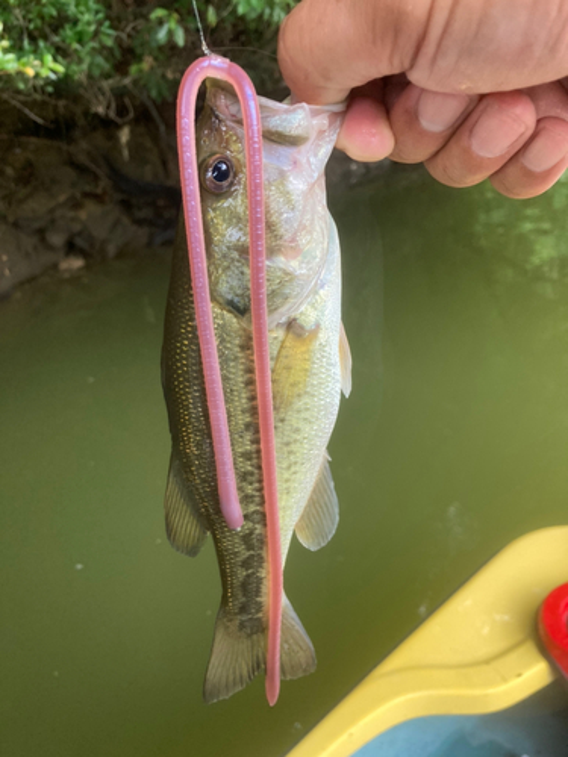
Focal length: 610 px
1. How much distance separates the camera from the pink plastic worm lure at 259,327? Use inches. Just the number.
6.5
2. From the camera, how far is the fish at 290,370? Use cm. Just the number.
21.3
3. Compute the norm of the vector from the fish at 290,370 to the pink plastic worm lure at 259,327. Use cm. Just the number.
4.9
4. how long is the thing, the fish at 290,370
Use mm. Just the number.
205
